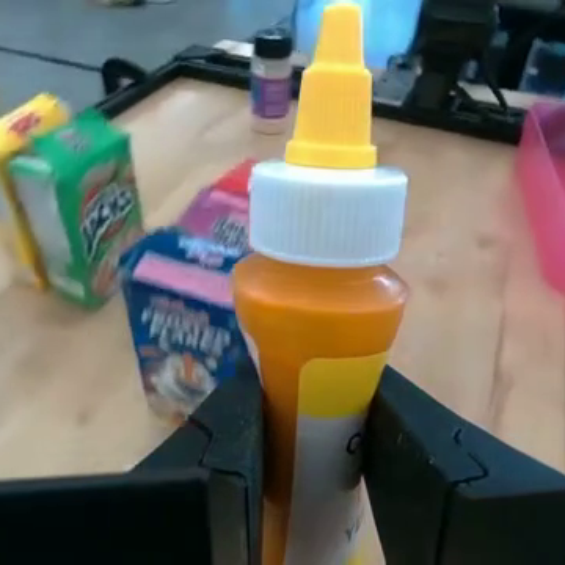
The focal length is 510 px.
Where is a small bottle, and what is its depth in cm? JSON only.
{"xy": [272, 41], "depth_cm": 55.5}
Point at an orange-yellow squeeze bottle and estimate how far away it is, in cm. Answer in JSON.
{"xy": [317, 289], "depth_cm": 7.8}
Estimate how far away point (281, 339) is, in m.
0.079
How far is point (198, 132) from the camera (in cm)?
61.7
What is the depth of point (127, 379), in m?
0.347
